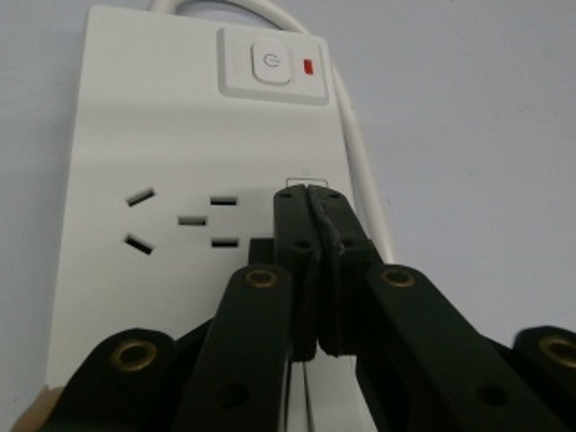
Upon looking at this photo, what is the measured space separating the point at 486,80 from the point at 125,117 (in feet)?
0.596

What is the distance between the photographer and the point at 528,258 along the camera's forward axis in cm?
17.2

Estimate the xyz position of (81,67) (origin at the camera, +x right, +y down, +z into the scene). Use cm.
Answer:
(-6.3, -4.6, 11.8)

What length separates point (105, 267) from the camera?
0.099m

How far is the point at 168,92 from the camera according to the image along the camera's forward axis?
0.123 m

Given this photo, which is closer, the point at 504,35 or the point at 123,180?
the point at 123,180

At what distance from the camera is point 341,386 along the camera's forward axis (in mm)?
103

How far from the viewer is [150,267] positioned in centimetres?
10.2

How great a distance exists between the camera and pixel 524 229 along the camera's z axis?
0.177 meters

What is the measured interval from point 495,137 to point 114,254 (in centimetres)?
17.9

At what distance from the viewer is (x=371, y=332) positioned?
0.239ft

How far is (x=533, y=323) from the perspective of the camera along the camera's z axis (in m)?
0.161

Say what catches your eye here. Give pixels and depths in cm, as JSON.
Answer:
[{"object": "white power strip", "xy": [168, 153], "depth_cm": 11.5}]

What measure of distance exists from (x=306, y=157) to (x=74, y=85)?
3.58 inches

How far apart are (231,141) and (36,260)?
0.231 feet

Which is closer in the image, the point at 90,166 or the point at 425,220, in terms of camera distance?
the point at 90,166

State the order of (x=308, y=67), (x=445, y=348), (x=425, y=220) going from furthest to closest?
(x=425, y=220), (x=308, y=67), (x=445, y=348)

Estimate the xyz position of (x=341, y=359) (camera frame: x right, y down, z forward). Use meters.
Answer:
(0.013, 0.036, 0.100)
